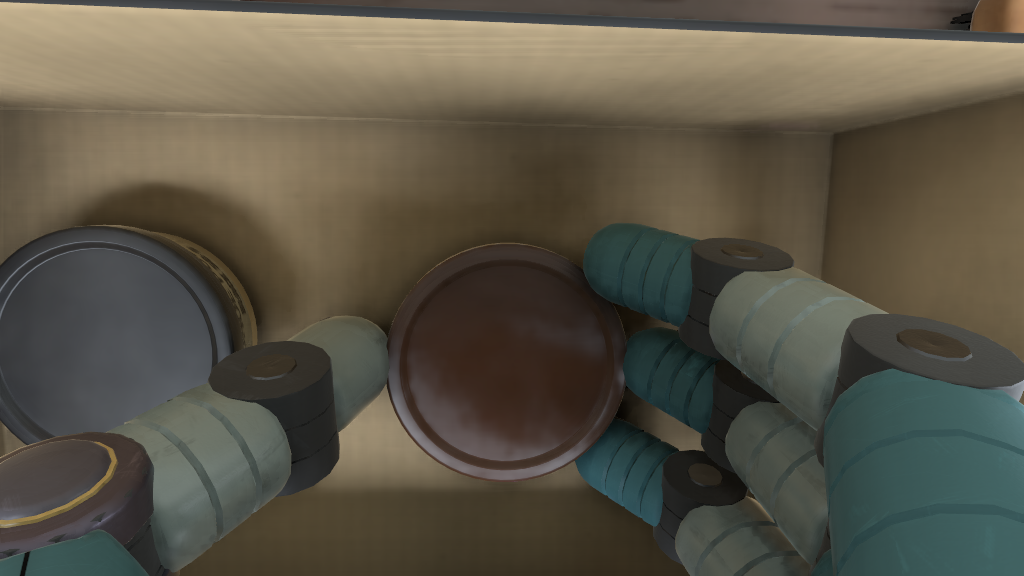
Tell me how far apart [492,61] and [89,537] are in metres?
0.12

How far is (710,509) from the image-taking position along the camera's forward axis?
173 millimetres

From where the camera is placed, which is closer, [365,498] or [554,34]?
[554,34]

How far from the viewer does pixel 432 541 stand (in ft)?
0.77

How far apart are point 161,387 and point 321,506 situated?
2.98 inches

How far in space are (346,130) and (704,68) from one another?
131mm

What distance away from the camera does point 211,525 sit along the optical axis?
132 millimetres

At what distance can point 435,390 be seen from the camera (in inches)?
7.74

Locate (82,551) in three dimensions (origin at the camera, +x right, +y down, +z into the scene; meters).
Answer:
(-0.073, 0.045, 0.101)

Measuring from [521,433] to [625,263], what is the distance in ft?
0.23

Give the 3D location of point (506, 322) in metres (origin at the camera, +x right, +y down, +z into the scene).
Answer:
(-0.002, 0.011, 0.195)

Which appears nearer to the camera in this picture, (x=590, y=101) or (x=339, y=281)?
(x=590, y=101)

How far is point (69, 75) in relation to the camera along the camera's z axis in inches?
5.99

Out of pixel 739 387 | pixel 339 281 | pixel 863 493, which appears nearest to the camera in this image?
pixel 863 493

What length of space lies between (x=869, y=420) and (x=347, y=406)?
0.429 ft

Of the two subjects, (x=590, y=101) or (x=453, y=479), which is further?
(x=453, y=479)

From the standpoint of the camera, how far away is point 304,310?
0.22 metres

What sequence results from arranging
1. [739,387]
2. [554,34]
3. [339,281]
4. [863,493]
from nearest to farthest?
1. [863,493]
2. [554,34]
3. [739,387]
4. [339,281]

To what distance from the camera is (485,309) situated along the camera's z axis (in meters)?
0.19

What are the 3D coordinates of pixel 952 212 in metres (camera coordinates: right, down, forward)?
(0.122, -0.021, 0.166)

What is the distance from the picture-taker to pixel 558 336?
19.7 cm

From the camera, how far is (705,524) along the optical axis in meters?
0.17
